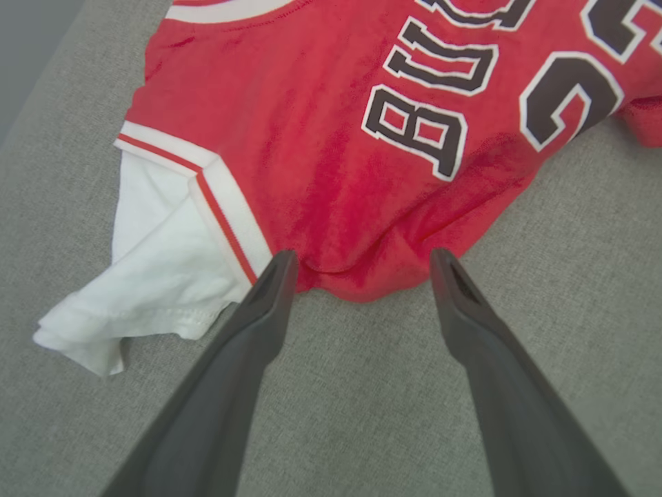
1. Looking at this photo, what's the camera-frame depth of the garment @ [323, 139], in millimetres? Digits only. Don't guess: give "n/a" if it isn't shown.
162
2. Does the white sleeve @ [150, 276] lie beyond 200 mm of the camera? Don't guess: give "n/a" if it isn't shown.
No.
